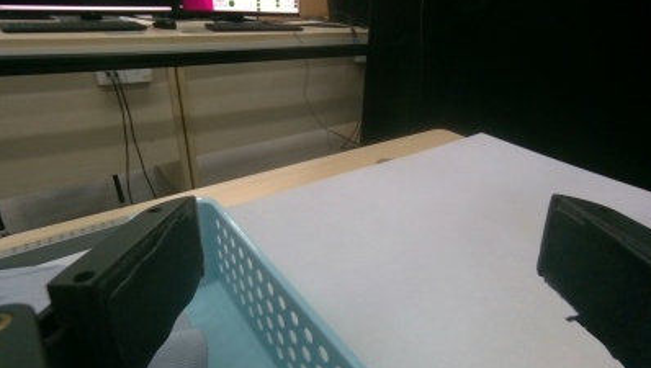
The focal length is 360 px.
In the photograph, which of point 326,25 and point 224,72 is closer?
point 224,72

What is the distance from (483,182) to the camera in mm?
543

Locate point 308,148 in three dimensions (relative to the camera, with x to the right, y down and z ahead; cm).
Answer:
(-10.8, -23.0, 228.6)

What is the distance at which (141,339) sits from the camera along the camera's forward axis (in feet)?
0.215

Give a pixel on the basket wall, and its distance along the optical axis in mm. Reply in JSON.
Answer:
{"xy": [269, 305], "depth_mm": 243}

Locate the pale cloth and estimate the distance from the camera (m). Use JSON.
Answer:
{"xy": [179, 359], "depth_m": 0.187}

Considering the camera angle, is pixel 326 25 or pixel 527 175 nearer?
pixel 527 175

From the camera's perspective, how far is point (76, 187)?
1710mm

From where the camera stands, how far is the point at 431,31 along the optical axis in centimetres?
145.5

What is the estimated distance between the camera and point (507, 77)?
47.32 inches

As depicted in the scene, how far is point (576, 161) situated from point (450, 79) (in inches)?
23.24

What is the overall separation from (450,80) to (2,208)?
1.960m

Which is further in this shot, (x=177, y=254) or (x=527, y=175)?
(x=527, y=175)

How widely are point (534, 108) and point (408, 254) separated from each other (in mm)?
1005

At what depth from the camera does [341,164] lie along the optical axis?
62.0 centimetres

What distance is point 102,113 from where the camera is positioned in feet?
4.105

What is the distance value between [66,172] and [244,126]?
68.8 cm

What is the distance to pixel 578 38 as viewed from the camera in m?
0.987

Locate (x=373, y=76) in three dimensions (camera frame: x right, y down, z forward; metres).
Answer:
(0.201, -0.448, 1.472)
